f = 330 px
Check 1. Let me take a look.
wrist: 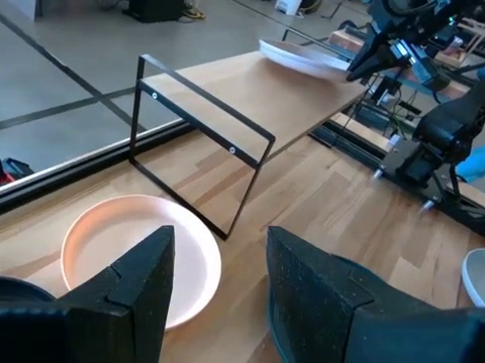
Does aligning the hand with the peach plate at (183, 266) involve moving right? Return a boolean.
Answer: False
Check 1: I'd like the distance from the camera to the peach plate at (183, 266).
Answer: 41.1 cm.
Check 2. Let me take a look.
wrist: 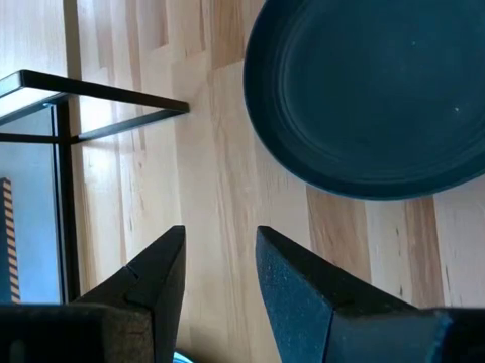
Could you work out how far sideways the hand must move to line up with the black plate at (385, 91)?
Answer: 12.9 cm right.
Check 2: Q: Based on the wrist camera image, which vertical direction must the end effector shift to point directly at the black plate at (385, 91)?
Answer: Up.
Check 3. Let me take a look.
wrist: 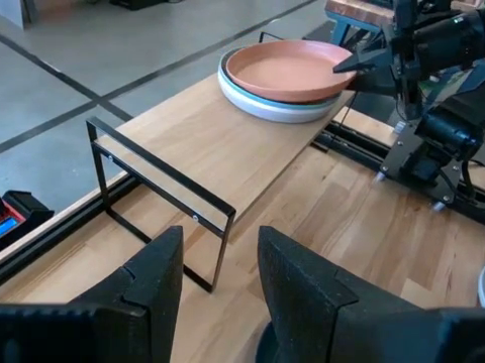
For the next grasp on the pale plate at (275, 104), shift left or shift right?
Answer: Right.
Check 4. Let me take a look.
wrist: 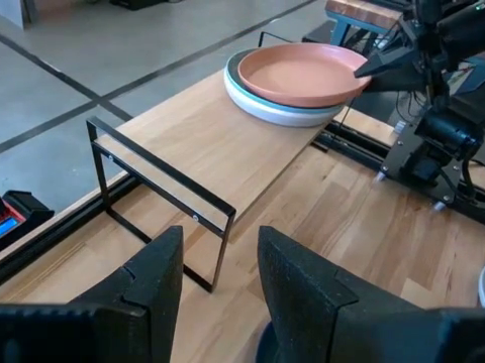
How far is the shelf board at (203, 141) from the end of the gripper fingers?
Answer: 31.7 cm.
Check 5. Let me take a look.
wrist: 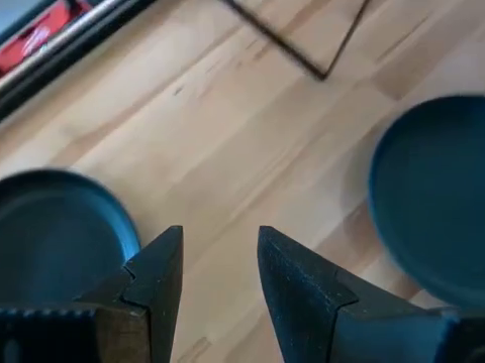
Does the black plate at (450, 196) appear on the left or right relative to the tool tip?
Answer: Right.
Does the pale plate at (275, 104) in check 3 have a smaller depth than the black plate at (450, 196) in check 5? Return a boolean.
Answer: False
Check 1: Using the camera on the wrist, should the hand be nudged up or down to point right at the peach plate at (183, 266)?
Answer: Down.
